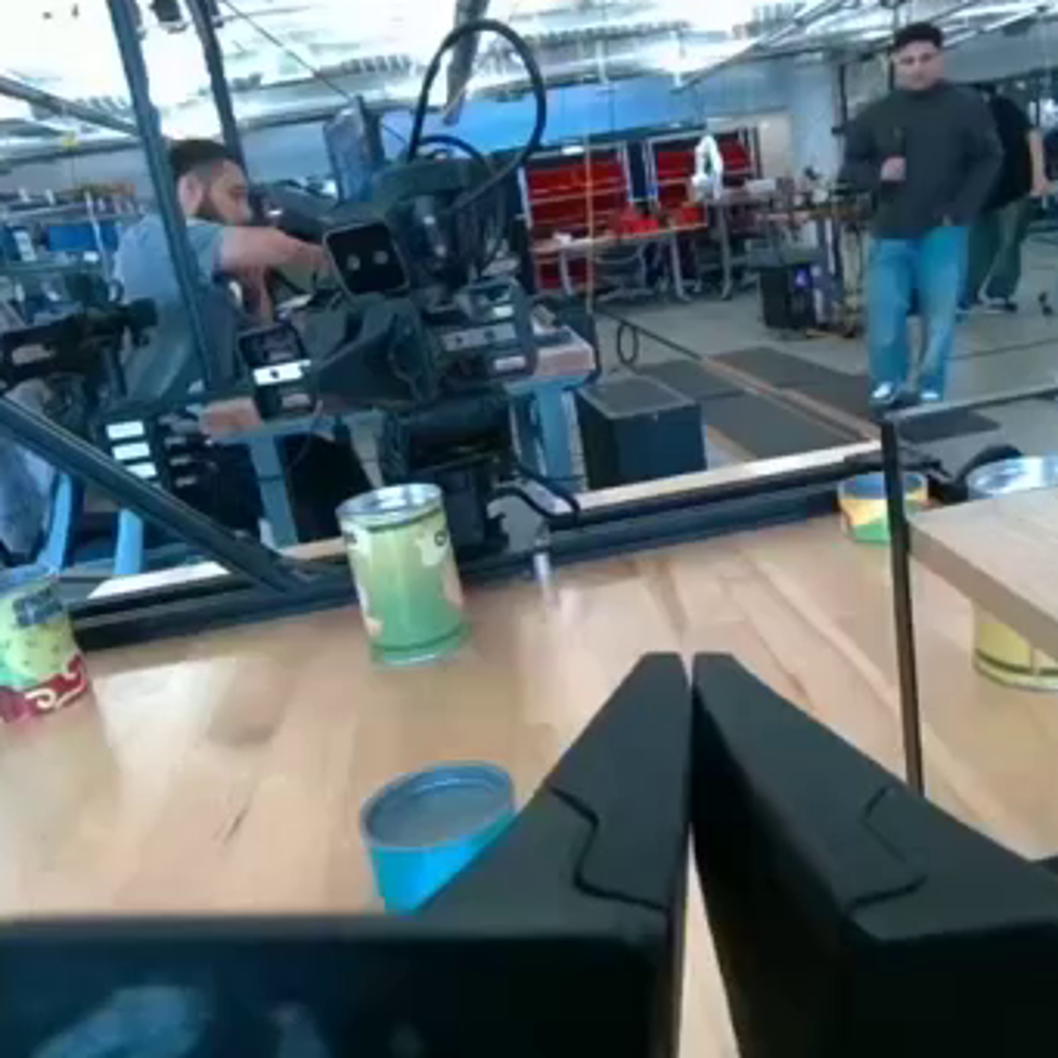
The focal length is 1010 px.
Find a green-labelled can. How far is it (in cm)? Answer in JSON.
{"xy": [398, 550], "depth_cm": 62.0}
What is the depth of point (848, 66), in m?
4.843
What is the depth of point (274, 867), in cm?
44.5
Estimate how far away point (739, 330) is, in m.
5.329
